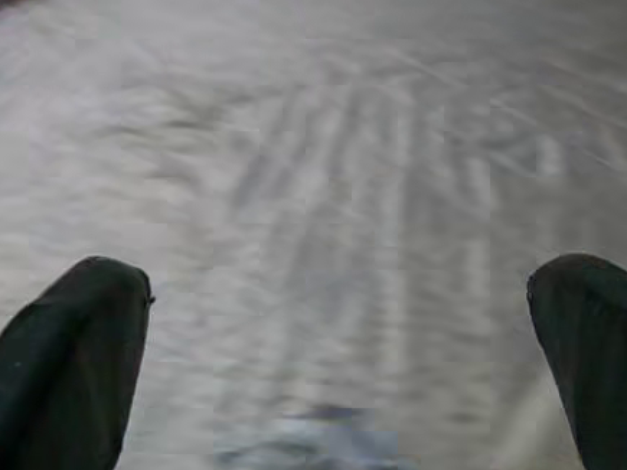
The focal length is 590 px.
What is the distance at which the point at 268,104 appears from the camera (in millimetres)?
630

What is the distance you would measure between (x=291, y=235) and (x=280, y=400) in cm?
15.2

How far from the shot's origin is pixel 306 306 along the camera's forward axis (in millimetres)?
394

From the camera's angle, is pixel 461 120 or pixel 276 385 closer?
pixel 276 385

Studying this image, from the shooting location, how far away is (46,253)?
1.385 ft

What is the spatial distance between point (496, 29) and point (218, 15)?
0.408m

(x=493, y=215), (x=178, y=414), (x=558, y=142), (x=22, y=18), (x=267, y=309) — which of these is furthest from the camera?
(x=22, y=18)

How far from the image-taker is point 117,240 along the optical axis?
0.438m

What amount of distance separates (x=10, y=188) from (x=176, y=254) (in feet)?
0.559

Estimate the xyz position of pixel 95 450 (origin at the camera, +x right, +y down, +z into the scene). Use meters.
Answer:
(-0.029, 0.029, 0.077)

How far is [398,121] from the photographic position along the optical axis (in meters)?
0.615

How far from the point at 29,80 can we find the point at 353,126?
1.200ft

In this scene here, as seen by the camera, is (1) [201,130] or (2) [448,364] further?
(1) [201,130]

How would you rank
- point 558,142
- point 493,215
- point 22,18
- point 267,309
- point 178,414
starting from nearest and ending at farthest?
point 178,414 → point 267,309 → point 493,215 → point 558,142 → point 22,18

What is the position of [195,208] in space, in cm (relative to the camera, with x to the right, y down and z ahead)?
(-9.6, -2.1, 47.5)

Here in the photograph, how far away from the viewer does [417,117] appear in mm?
627

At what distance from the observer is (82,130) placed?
22.25 inches

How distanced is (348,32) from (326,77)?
0.165 m

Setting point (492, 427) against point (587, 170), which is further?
point (587, 170)

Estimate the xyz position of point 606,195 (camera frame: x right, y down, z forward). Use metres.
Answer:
(0.263, -0.035, 0.531)

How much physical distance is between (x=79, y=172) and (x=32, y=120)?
11.6 cm

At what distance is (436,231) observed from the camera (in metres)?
0.470

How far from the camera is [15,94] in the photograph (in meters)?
0.619
